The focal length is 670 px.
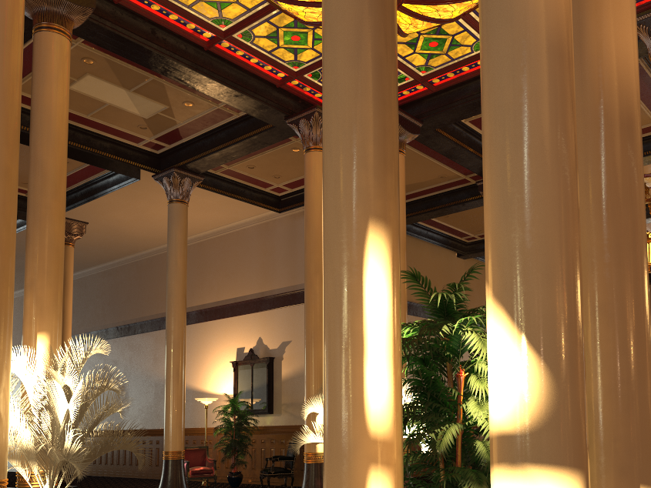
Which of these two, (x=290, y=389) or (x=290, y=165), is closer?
(x=290, y=165)

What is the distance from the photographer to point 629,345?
2840 millimetres

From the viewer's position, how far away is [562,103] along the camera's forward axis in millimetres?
2486

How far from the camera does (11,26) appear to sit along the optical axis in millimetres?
6260

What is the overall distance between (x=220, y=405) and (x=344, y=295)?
14.0m

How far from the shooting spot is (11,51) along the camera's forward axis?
621cm

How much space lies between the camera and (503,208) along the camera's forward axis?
7.97 feet

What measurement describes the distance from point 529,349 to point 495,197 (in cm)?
58

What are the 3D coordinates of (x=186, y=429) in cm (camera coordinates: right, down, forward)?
(-353, 473, 1689)

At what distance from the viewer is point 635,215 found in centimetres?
301

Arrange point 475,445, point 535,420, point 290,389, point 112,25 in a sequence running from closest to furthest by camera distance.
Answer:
1. point 535,420
2. point 475,445
3. point 112,25
4. point 290,389

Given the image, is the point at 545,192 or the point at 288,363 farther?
the point at 288,363

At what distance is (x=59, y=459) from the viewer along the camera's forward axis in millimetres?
5522

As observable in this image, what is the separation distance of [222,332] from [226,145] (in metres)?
6.29

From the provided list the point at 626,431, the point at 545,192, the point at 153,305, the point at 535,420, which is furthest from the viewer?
the point at 153,305

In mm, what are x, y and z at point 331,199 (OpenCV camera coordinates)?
(25, -188, 3029)

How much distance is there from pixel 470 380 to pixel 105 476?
18110 millimetres

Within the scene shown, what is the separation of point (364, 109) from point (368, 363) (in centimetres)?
111

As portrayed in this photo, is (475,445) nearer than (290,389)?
Yes

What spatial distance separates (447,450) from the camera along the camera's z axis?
10.7 feet

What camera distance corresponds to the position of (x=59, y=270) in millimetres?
6956

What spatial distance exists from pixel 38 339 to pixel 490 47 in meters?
5.50

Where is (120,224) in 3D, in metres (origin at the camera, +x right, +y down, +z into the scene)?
(-4.98, -0.42, 17.10)
